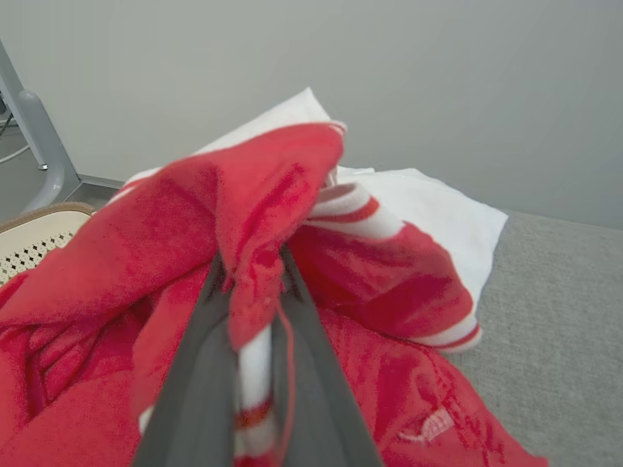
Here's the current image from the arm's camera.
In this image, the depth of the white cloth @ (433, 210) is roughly 0.225 metres.
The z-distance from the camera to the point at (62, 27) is 0.493 metres.
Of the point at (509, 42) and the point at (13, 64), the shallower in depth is the point at (509, 42).
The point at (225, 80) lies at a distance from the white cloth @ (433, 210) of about 0.374 metres.
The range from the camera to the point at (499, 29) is 0.388 metres.
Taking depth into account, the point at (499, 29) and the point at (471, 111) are 0.089 metres apart.
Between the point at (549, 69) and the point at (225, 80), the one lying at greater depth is the point at (225, 80).
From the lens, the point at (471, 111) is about 0.453 metres away.
